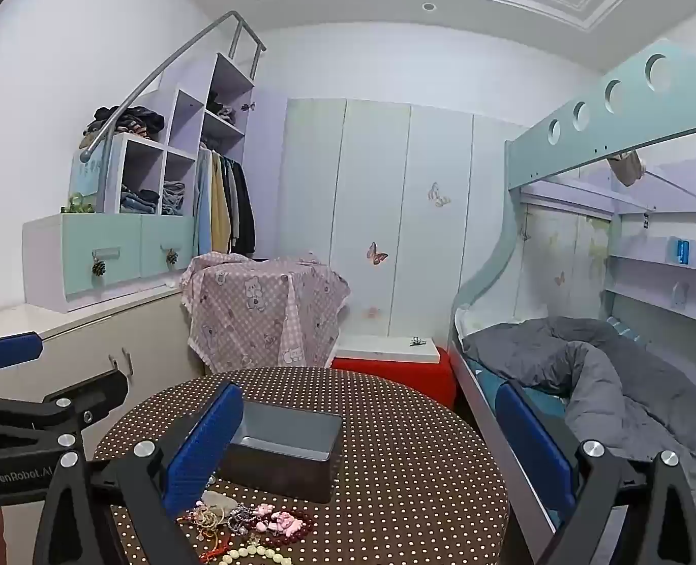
For this image, determine the depth of the spot at (487, 57). Answer in a sentence.
The distance from the camera to the spot at (487, 57) is 1.55 m.
Can you tell me which is farther away, the spot at (340, 112) or the spot at (552, 342)? Answer in a sentence.
As for the spot at (340, 112) and the spot at (552, 342), the farther away is the spot at (340, 112).
How far into the scene is the spot at (523, 191), counting from the camera? Answer in a sentence.
The camera is separated from the spot at (523, 191) by 1.61 m.
If you measured from the camera, would the spot at (600, 342) or the spot at (521, 124) be closer? Answer in a sentence.
Between the spot at (600, 342) and the spot at (521, 124), the one closer to the camera is the spot at (600, 342).
How far away from the viewer does the spot at (465, 345) sit? Answer in a sentence.
Judging by eye, the spot at (465, 345) is 1.51 m from the camera.
